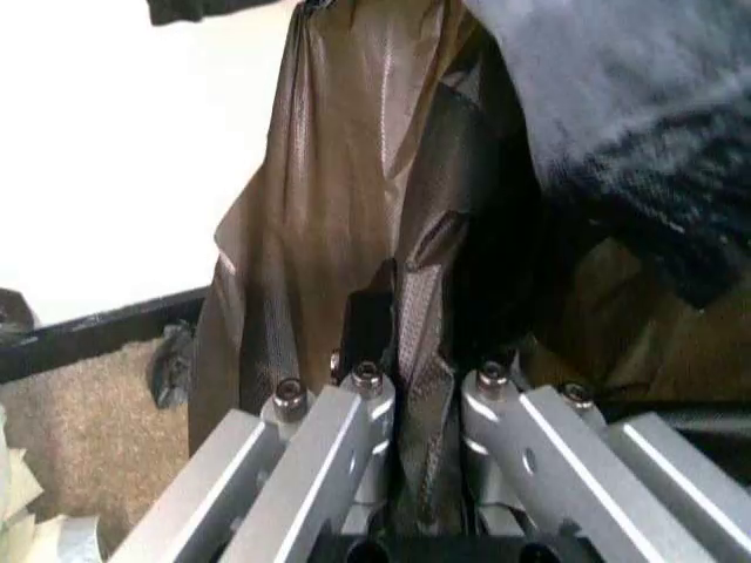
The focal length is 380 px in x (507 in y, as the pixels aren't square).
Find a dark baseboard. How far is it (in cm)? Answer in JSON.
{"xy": [53, 346], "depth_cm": 41.7}
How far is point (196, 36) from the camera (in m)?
0.280
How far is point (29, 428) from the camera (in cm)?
40.3
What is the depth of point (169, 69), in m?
0.288
